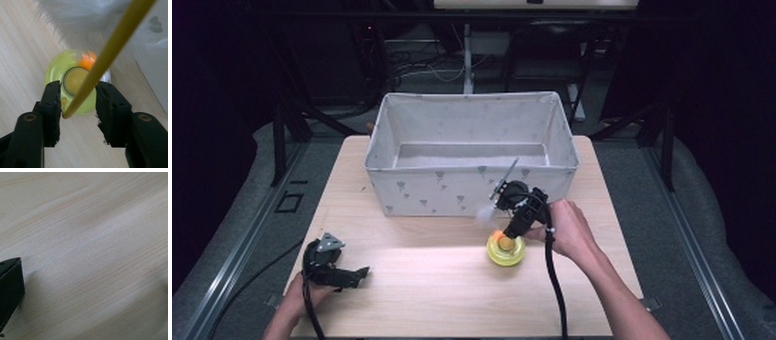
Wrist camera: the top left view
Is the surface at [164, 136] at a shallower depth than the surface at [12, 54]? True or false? True
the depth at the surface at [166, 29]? 16.5 cm
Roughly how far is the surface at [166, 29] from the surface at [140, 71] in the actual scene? 10.1 cm
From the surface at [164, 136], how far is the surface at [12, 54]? 23.1 cm
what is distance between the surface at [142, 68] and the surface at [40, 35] 16.8 cm
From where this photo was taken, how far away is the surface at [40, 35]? 23.5 cm
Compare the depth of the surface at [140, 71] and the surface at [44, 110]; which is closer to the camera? The surface at [44, 110]
